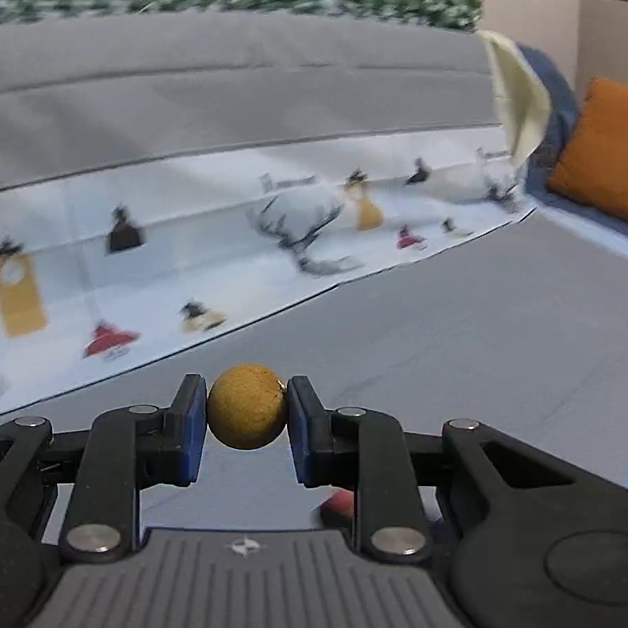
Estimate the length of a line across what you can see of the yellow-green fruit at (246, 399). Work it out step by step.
Physical size ≈ 2.5 cm
Edges: (246, 363), (246, 449)
Size in the image = 449 - 363 = 86 px
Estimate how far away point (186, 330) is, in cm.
72.4
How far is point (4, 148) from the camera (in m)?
0.619
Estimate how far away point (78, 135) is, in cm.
66.7
